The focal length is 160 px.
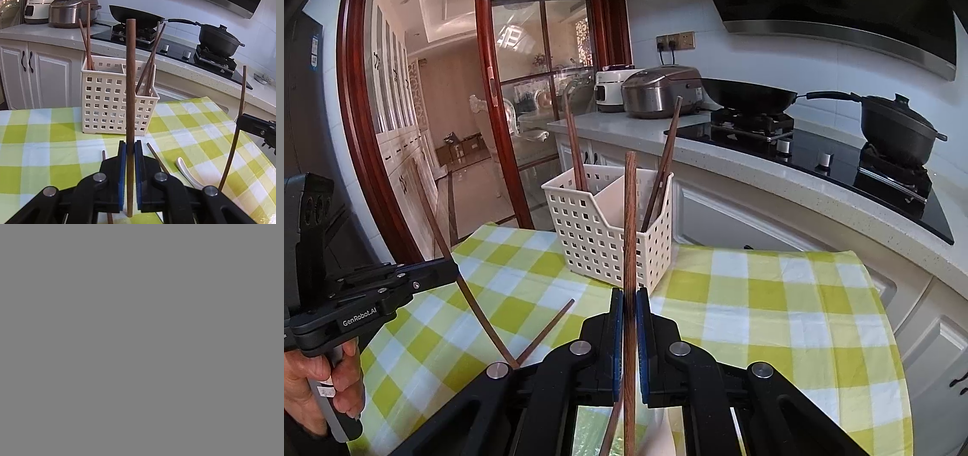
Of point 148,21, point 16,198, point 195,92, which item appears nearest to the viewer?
point 16,198

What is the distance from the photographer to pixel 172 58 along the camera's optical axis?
0.62 meters

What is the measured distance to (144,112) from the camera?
32.0 centimetres

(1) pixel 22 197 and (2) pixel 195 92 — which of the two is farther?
(2) pixel 195 92

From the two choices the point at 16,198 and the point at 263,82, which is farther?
the point at 263,82

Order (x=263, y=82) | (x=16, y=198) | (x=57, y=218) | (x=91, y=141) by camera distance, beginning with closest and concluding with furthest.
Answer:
(x=57, y=218)
(x=16, y=198)
(x=91, y=141)
(x=263, y=82)

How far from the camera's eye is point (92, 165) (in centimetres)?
27.4

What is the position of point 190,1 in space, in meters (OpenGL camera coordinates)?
(0.369, 0.748, -0.873)

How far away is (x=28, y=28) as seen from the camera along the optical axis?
2.413 feet

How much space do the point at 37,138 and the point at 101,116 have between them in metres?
0.14

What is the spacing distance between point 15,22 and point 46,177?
156.1 centimetres

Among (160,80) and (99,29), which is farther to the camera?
(99,29)

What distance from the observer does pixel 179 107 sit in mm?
506

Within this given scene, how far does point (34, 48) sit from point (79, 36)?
0.28m

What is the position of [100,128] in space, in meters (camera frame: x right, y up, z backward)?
(-0.077, -0.036, -0.330)

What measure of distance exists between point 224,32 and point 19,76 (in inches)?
47.74

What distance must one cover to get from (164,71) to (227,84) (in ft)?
0.84

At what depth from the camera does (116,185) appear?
7.7cm

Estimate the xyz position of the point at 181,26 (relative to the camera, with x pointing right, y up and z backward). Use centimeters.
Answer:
(31.0, 59.6, -99.2)

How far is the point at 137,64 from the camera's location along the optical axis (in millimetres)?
336

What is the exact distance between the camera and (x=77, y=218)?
0.05 metres

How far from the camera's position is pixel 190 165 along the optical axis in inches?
12.68

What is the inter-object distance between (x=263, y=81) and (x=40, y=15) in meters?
1.58
